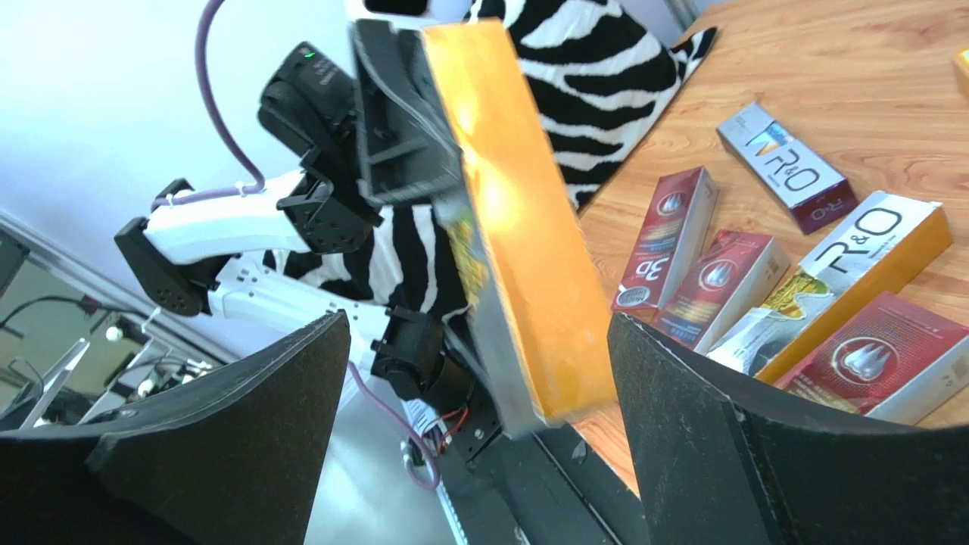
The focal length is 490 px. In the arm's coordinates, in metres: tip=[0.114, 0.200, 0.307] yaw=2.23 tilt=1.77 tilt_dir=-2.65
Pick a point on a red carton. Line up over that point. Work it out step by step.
Red carton: pixel (886, 369)
Spot straight below the gripper: (558, 397)
Gap right in the image ~ 0.110 m
Gap up in the image ~ 0.099 m
Image right, in the arm's axes = (cos(yaw), sin(yaw)) = (cos(2.23), sin(2.23)) = (-0.612, 0.790)
Image up, in the arm's axes = (-sin(yaw), cos(yaw)) = (-0.790, -0.612)
Move = gap right * image right + gap up * image up = 0.110 * (-0.612, 0.790) + 0.099 * (-0.790, -0.612) = (-0.146, 0.026) m
Target = tip + move = (0.114, 0.200) + (-0.146, 0.026) = (-0.032, 0.226) m
Length of the move = sqrt((-0.146)**2 + 0.026**2) = 0.148 m
Lined up to begin with (within 0.02 m)? 0.148 >= 0.02, so no
